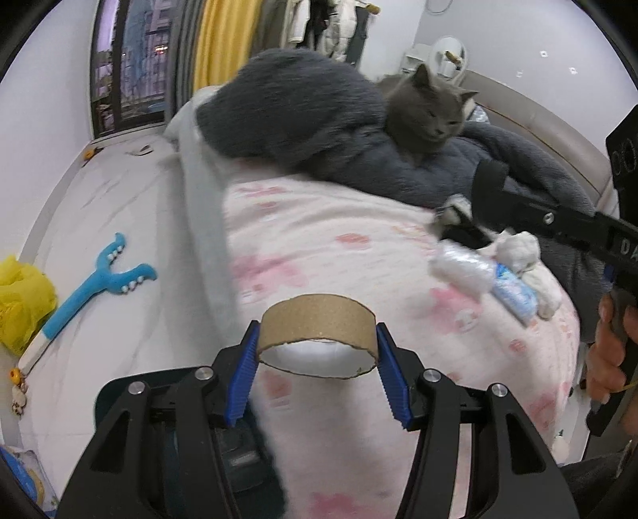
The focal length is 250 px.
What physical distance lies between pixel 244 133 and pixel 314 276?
180 mm

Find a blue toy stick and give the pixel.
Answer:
[96, 290]

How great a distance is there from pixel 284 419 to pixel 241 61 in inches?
78.36

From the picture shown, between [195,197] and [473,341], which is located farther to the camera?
[195,197]

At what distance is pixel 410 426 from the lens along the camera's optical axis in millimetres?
61

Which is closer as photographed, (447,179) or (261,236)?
(261,236)

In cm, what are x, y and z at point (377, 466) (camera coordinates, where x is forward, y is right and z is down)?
(10.3, 3.5, 11.6)

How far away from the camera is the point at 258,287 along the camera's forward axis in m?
0.185

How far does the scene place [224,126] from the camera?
23.5 cm

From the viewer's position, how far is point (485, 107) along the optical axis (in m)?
1.283

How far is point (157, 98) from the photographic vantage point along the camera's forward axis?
1.400m

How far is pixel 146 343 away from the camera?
50.0cm

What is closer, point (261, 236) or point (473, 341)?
point (473, 341)

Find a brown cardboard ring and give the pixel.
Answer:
(317,319)

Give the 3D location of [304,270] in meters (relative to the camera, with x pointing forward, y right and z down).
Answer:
(0.188, -0.010, 0.004)

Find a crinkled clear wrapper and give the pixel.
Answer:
[463,266]

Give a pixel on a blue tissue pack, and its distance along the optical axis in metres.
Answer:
(514, 296), 0.187 metres

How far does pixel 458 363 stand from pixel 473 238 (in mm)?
173

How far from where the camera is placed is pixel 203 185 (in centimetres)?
33.4

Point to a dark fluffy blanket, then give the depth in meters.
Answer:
(303, 108), 0.214 meters

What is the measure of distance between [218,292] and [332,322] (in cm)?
20.1

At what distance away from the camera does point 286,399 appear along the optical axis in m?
0.152
